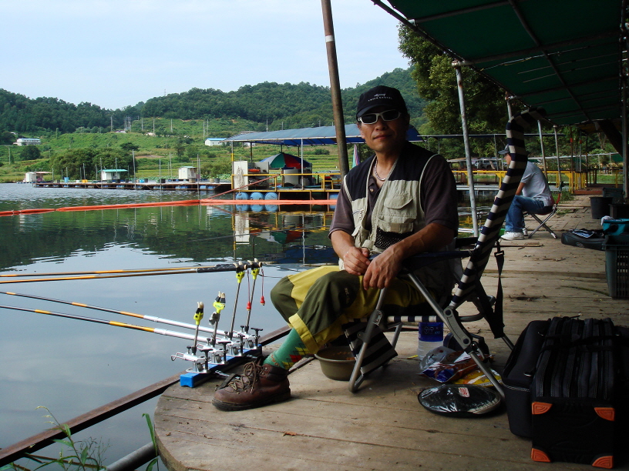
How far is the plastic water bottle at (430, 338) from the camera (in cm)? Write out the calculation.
Edges: (421, 322), (421, 359)
True size ~ 18.3 cm
Apparent size = 359 - 322 = 37 px
Focal length ~ 580 px
Depth = focal length * true size / apparent size = 580 * 18.3 / 37 = 286.9 cm
